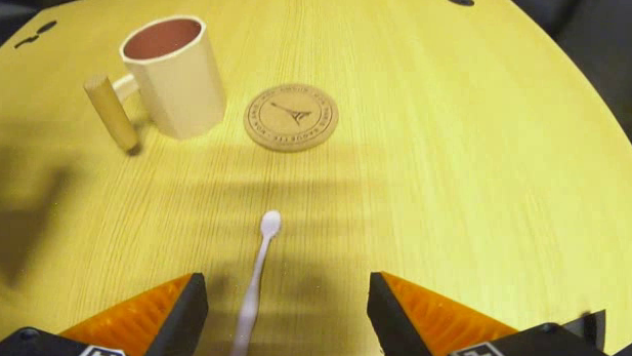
Q: Before grasping, the arm should get the beige cup into the image centre. Should the camera yaw left or right?
A: left
Q: In a left-to-right scan of the image, is the beige cup met after or before the midpoint?
A: before
